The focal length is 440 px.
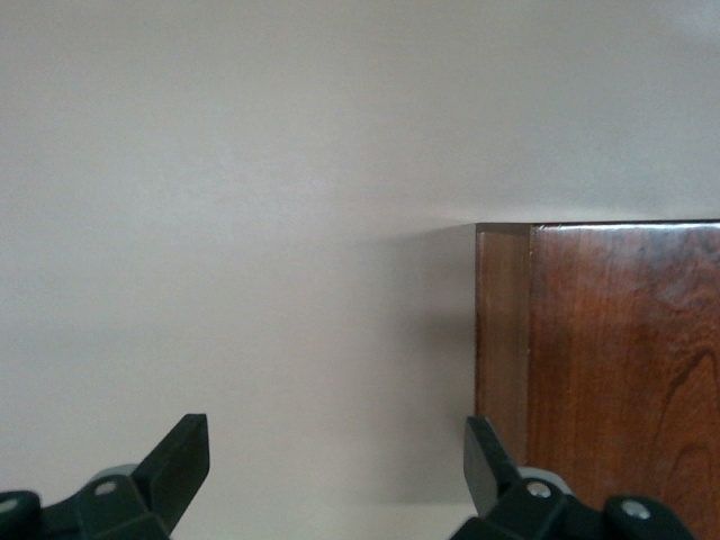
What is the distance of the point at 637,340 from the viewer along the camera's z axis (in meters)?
0.389

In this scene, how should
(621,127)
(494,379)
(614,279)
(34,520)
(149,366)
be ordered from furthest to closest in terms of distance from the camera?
(149,366) > (621,127) > (494,379) > (614,279) > (34,520)

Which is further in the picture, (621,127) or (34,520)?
(621,127)

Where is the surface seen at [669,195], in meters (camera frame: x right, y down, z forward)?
(0.411, -0.107, 0.579)

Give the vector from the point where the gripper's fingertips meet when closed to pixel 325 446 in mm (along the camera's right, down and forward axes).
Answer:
(-45, 188, 471)

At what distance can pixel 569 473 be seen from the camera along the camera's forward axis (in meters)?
0.404

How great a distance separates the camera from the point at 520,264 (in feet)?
1.358

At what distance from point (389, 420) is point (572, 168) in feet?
1.409

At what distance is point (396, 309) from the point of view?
1.999ft

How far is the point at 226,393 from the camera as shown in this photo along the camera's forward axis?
631 mm

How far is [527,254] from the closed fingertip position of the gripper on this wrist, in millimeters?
292

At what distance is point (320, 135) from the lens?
58.7 centimetres

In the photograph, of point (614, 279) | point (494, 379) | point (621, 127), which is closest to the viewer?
point (614, 279)

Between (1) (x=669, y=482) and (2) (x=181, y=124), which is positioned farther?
(2) (x=181, y=124)

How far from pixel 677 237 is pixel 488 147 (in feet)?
0.879

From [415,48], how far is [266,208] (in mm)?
291

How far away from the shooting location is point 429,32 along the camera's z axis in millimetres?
568

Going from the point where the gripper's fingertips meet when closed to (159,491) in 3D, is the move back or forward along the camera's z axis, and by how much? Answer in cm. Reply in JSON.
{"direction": "back", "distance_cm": 4.7}

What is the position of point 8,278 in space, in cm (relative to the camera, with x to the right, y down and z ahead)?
(-51.1, 0.5, 62.2)

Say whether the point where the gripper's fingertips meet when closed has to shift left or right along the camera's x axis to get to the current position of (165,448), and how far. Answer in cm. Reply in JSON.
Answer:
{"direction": "left", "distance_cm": 4.7}

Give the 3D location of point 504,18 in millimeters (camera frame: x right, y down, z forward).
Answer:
(184, -334, 563)

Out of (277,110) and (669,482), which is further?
(277,110)

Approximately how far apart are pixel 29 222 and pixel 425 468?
0.667 m

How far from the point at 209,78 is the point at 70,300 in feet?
1.226

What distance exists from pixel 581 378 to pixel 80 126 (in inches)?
27.13

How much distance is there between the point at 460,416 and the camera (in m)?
0.623

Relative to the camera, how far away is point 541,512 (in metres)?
0.102
